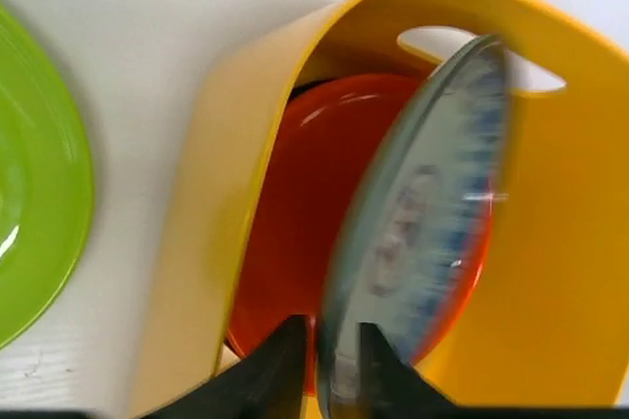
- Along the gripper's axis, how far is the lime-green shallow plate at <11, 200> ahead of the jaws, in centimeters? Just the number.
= 5.6
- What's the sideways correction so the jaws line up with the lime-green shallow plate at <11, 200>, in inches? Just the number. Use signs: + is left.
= +4.6
